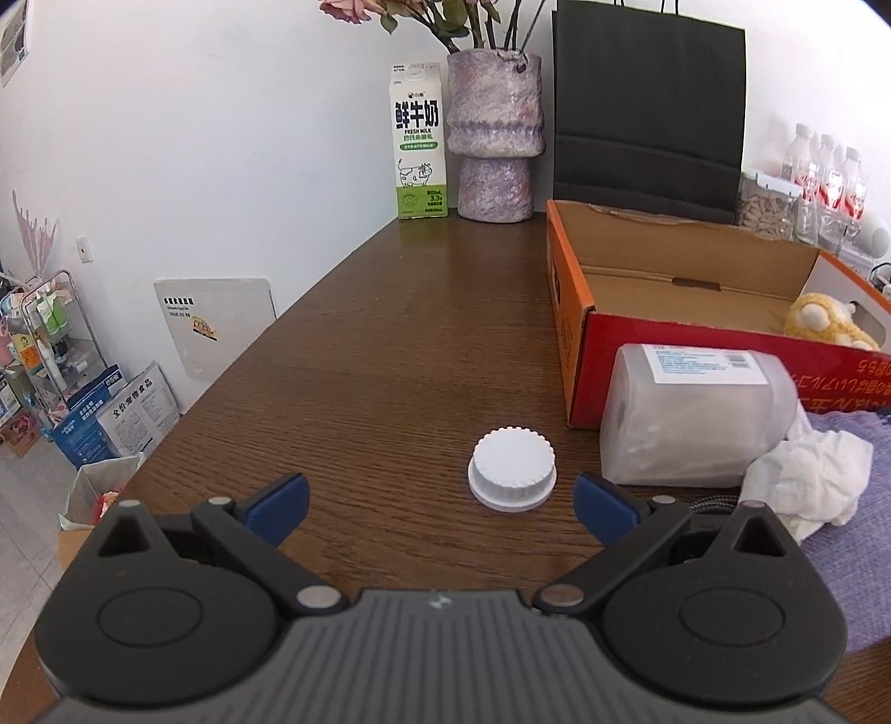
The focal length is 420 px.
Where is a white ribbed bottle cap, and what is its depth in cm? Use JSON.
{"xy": [512, 473], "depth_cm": 17.6}
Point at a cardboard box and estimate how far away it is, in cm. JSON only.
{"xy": [629, 275], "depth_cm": 37.8}
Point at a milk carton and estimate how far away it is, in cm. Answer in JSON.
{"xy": [416, 89], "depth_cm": 46.8}
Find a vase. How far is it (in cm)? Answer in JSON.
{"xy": [496, 116], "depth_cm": 44.2}
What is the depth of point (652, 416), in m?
0.151
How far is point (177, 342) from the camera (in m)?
1.032
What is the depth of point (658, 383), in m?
0.146
